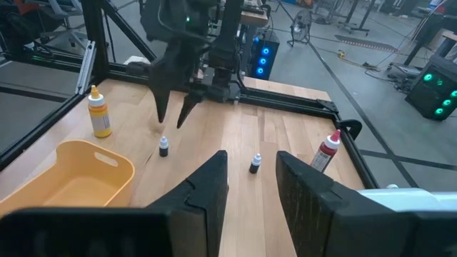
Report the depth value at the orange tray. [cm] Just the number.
40.8

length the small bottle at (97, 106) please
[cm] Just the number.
11.3

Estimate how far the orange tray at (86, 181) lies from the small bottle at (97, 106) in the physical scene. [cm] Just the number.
14.8

